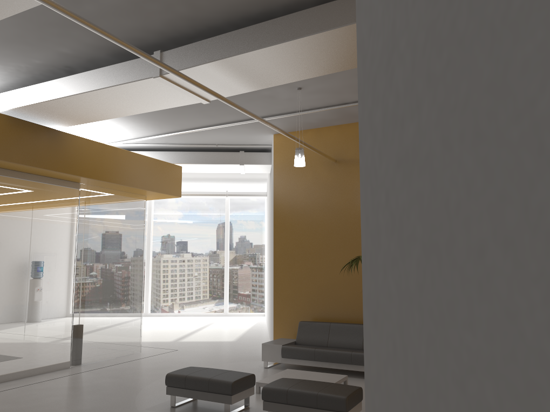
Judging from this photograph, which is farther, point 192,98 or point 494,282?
point 192,98

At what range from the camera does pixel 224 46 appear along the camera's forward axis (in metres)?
5.31

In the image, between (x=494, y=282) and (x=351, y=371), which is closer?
(x=494, y=282)

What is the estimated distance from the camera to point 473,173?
2.61ft

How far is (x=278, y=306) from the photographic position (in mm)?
9480

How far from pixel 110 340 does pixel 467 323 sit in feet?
30.8

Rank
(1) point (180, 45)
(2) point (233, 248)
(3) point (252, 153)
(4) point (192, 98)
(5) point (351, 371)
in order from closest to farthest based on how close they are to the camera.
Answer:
(1) point (180, 45) < (4) point (192, 98) < (5) point (351, 371) < (3) point (252, 153) < (2) point (233, 248)

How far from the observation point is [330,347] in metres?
8.35

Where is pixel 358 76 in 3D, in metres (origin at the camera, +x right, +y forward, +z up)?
(0.30, 1.69, 0.46)

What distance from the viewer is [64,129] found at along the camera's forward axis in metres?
9.47

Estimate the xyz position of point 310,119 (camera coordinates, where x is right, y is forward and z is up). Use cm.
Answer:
(66, 901, 162)

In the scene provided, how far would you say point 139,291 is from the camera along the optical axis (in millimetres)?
9972

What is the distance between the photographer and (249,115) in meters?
6.40

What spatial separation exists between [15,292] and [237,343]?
16.7 feet

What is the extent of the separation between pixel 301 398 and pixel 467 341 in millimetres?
4695

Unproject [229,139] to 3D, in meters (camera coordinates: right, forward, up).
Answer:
(-0.99, 10.37, 1.44)

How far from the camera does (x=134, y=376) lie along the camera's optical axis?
7731 mm

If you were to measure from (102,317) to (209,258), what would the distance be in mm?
8576

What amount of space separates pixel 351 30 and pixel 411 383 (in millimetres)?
4248

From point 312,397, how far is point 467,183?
4745 millimetres

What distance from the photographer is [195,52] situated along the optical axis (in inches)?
216

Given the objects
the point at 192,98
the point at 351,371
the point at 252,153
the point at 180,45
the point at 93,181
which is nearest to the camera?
the point at 180,45

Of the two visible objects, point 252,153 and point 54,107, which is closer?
point 54,107
